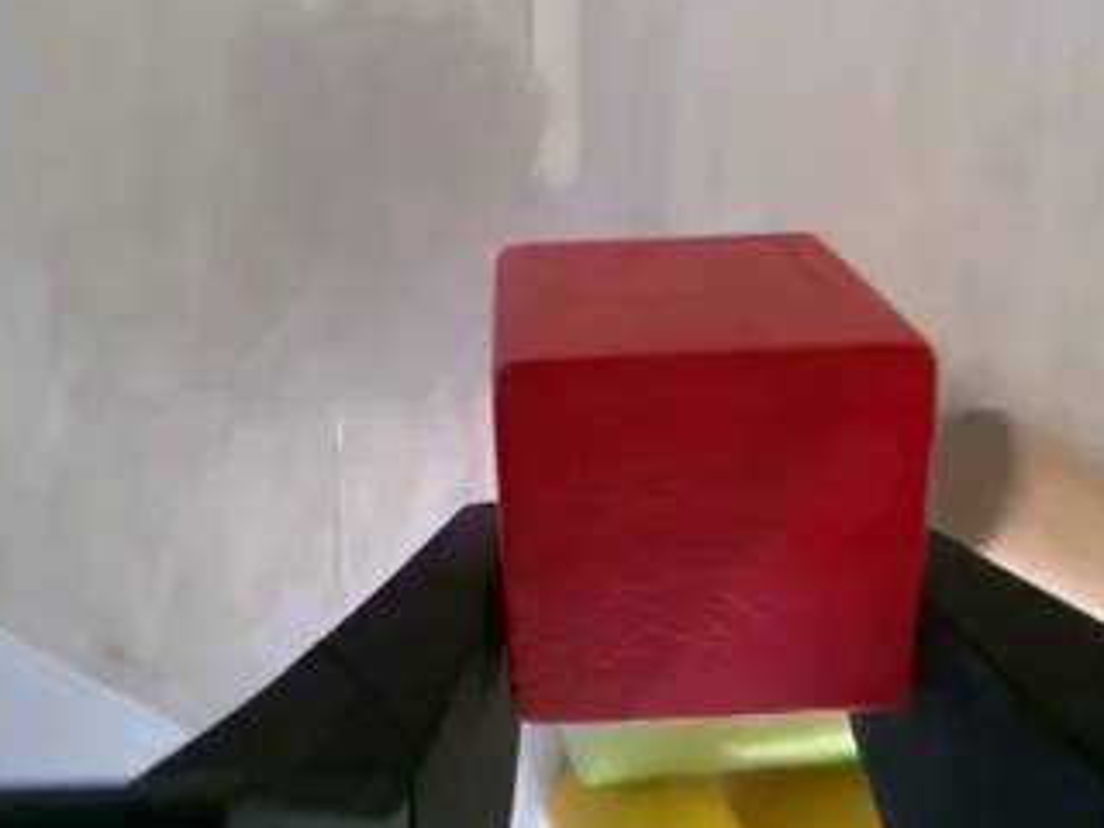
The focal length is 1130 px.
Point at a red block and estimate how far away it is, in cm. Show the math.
Pixel: (715, 377)
Opposite edges: (500, 484), (928, 470)
Apparent size = sqrt((928 - 500)**2 + (484 - 470)**2) = 428 px
Real size ~ 3.0 cm
Depth = focal length * real size / apparent size = 1130 * 3.0 / 428 = 7.9 cm
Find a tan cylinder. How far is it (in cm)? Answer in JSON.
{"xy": [1029, 501], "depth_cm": 17.7}
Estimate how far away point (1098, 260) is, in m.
0.200
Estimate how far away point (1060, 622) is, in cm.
7.7
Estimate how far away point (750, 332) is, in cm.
8.1
